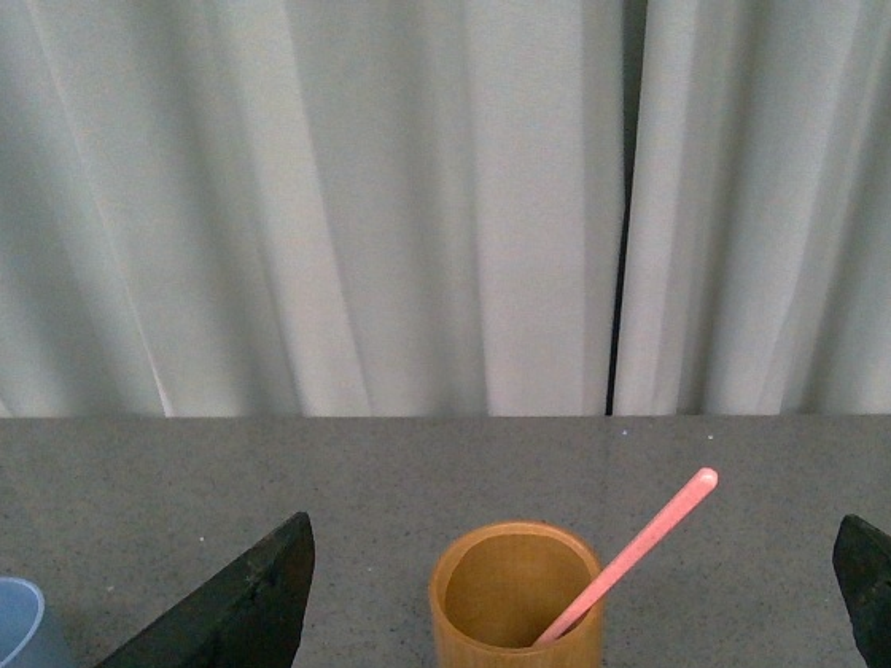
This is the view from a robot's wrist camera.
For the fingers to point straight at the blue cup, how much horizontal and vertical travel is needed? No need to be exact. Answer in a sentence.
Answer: Shift 0.25m to the left and 0.21m down.
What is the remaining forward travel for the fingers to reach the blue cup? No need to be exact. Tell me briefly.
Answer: About 0.13m.
